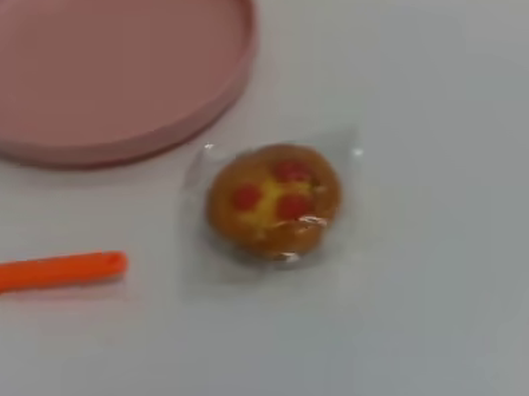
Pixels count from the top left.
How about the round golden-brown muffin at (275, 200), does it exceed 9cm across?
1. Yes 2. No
2
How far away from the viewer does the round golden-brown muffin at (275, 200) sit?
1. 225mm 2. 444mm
2
